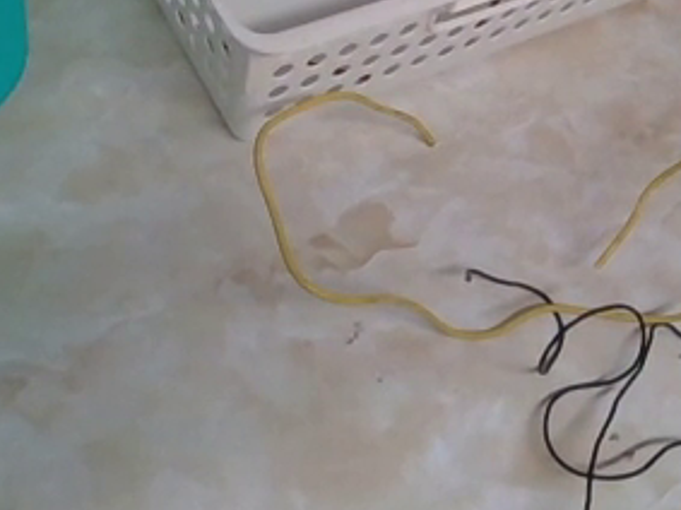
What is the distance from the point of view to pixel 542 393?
1.258 feet

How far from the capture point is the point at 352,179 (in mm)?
415

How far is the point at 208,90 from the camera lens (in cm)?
42.4

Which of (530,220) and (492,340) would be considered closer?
(492,340)

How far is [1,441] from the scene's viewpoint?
343 mm

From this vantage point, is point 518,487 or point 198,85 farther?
point 198,85

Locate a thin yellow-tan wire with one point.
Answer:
(330, 294)

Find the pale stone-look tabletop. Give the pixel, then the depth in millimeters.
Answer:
(42,369), 356 millimeters

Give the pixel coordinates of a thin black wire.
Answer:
(590,496)

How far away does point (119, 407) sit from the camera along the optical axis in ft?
1.163

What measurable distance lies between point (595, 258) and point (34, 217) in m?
0.238

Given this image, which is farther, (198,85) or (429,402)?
(198,85)

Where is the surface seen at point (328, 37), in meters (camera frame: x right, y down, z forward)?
(-0.004, -0.081, 0.346)

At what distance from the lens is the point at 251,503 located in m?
0.346

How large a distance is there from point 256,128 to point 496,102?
120 millimetres

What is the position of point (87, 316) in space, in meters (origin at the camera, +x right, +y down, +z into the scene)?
(-0.096, 0.023, 0.368)

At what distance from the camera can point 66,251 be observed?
37.8cm

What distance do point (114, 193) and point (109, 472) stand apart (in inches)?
4.49

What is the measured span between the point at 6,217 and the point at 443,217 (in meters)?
0.182

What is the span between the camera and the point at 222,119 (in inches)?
16.49
